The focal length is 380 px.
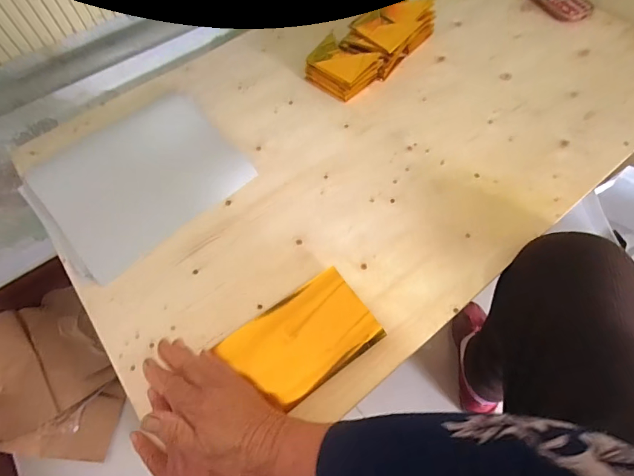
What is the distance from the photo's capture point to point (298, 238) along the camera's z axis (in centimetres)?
50.9

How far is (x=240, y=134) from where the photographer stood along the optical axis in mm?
611

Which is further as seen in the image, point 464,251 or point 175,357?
point 464,251

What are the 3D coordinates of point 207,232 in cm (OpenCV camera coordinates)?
(-14.8, -0.7, 52.8)

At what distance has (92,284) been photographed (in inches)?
19.82

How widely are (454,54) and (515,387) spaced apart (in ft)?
1.836

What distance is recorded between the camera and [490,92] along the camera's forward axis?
61.6cm

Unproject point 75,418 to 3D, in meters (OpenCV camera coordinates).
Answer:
(-0.504, 0.378, 0.828)

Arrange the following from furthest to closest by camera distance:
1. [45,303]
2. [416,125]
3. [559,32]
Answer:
[45,303]
[559,32]
[416,125]

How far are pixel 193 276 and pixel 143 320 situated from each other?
0.250 ft

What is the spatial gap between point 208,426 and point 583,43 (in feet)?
2.751

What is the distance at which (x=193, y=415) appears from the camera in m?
0.333

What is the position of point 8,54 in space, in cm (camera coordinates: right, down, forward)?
(-41.2, -24.6, 53.7)

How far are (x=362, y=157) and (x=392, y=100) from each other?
13.0 cm

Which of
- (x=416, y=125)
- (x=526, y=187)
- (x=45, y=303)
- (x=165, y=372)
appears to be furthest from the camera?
(x=45, y=303)

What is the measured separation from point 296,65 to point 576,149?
0.481 metres

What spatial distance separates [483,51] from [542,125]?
200 mm

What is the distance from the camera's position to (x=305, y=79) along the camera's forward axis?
2.167ft

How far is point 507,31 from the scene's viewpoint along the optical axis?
0.693 meters

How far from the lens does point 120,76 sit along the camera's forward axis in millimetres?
707

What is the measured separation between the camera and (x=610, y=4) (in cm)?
70.6

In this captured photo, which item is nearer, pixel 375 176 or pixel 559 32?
pixel 375 176

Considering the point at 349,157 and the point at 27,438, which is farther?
the point at 27,438
